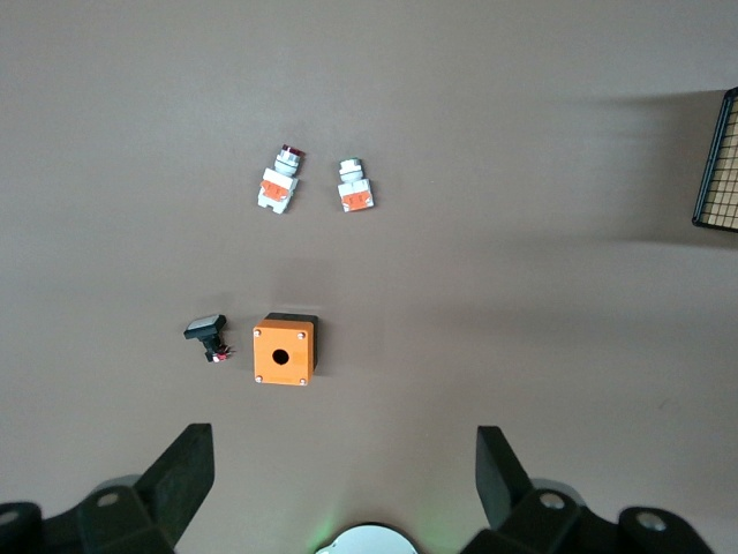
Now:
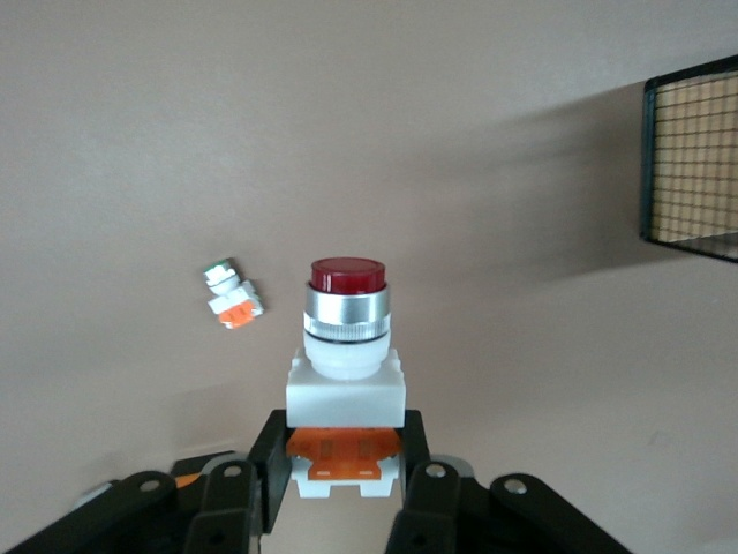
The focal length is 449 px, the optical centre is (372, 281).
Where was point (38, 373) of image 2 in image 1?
[194, 215]
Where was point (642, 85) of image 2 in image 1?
[724, 93]
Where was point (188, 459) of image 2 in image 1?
[281, 314]
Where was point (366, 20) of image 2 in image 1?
out of view
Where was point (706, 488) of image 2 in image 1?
[702, 464]
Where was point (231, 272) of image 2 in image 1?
[358, 168]
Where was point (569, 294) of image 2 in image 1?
[619, 255]
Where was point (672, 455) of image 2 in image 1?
[678, 424]
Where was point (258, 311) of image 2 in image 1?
[371, 203]
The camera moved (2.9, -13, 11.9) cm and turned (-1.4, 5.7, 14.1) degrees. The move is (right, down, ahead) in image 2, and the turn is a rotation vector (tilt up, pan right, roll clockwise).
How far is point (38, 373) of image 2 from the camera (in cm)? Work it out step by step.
Same point in image 1: (194, 215)
Lens distortion: small
Corrected for the turn = (194, 215) rotated by (1.4, -5.7, -14.1) degrees = (127, 254)
Disparity in y = 254 - 373 = -119 px
Pixels from centre = 254 - 281 = -27 px
Depth = (focal length * move down - pixels from centre * move ahead) / disparity = (449 * (-13) - (-27) * 11.9) / (-119) = (-5837 - (-321.3)) / (-119) = -5515.7 / (-119) = 46.4 cm
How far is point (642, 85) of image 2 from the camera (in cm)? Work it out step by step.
Same point in image 1: (724, 93)
Lens distortion: small
Corrected for the turn = (724, 93) rotated by (1.4, -5.7, -14.1) degrees = (608, 21)
Disparity in y = 21 - 85 = -64 px
Pixels from centre = 21 - 281 = -260 px
Depth = (focal length * move down - pixels from centre * move ahead) / disparity = (449 * (-13) - (-260) * 11.9) / (-64) = (-5837 - (-3094)) / (-64) = -2743 / (-64) = 42.9 cm
